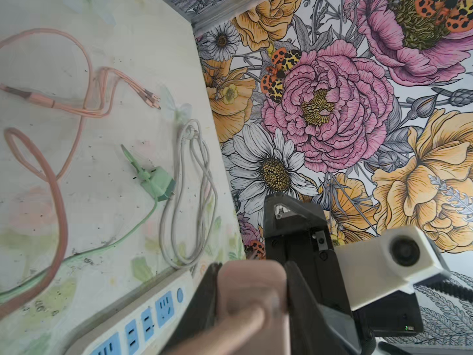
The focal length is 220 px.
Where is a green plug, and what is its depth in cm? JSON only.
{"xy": [156, 180], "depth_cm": 38.0}
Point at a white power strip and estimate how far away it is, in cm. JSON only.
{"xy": [147, 320], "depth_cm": 30.3}
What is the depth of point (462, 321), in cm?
53.9
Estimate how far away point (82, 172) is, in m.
0.297
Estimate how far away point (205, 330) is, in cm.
6.4
